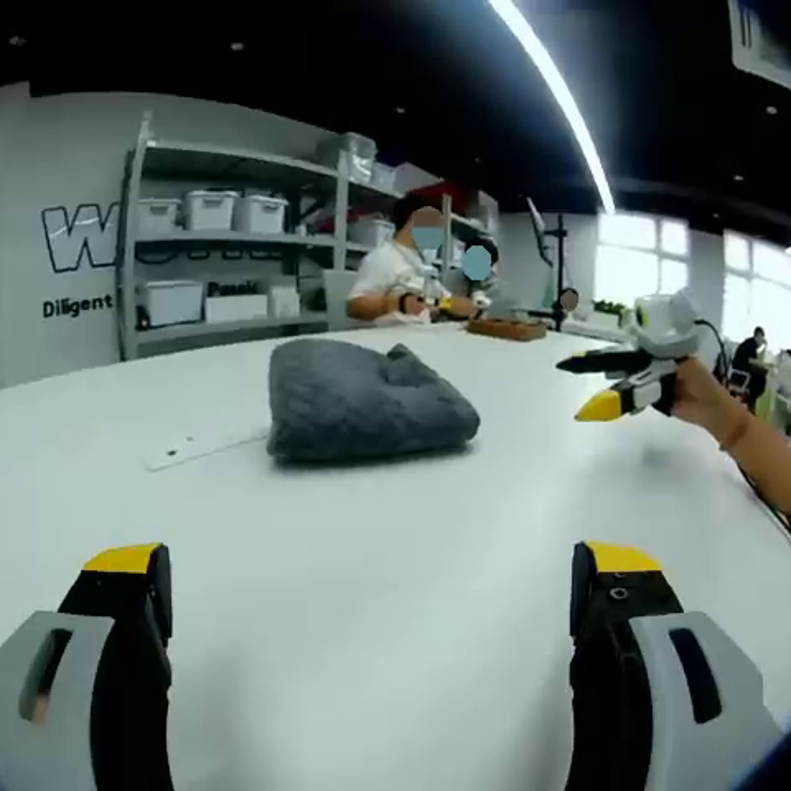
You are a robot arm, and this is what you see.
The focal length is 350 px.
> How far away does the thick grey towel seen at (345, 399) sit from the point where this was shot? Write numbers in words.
Three hundred two millimetres
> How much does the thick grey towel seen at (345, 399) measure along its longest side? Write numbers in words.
One hundred eighty-three millimetres
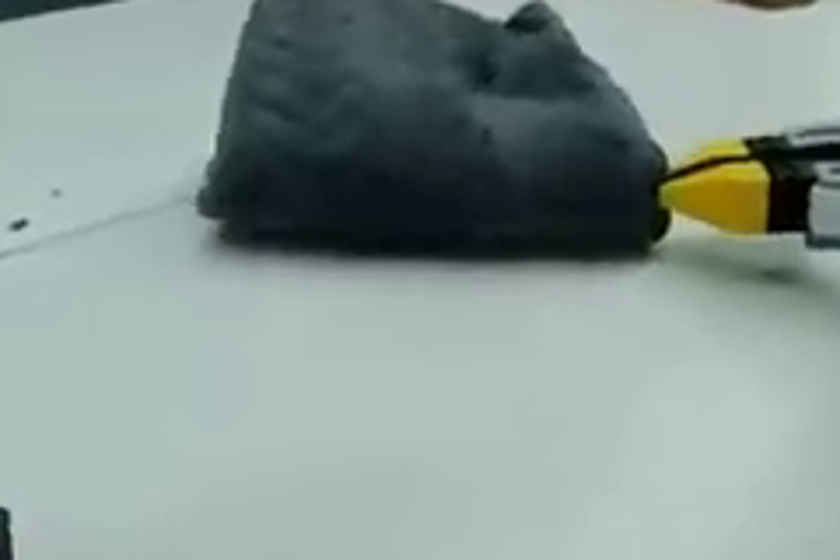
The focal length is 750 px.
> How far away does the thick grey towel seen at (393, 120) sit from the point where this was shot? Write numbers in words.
Two hundred ninety-seven millimetres
